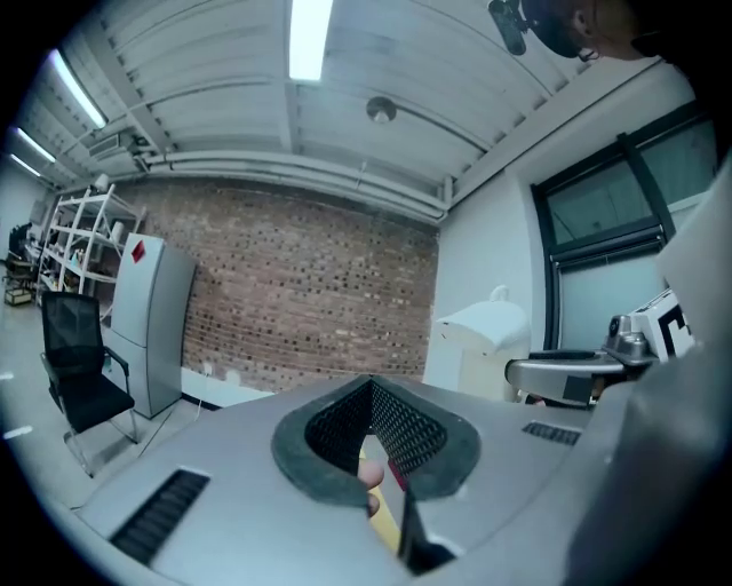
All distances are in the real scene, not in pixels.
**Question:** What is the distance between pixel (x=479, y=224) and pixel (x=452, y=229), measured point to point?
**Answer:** Approx. 0.42 m

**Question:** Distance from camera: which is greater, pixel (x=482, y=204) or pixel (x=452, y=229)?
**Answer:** Pixel (x=452, y=229)

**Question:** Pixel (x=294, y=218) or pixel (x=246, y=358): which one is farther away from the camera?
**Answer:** Pixel (x=294, y=218)

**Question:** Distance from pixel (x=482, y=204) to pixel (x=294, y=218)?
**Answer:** Approx. 1.86 m

